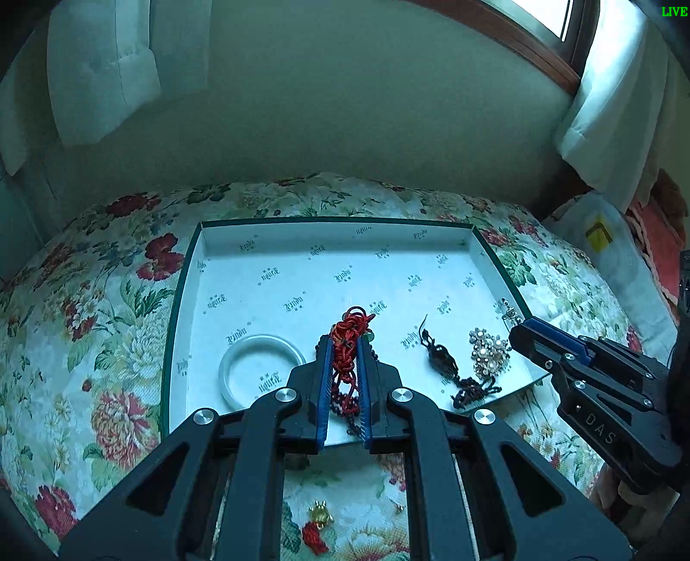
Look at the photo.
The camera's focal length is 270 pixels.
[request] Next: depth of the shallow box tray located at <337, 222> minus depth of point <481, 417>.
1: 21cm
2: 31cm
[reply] 1
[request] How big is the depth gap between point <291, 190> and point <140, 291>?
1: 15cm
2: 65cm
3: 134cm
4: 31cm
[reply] 1
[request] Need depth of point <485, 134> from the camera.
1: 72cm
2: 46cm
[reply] 2
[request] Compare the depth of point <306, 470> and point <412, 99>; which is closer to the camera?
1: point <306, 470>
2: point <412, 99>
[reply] 1
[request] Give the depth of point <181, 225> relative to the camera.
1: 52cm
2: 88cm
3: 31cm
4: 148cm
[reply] 3
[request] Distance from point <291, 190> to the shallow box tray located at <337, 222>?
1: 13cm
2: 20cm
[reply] 1
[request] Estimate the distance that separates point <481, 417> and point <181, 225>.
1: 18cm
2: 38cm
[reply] 2
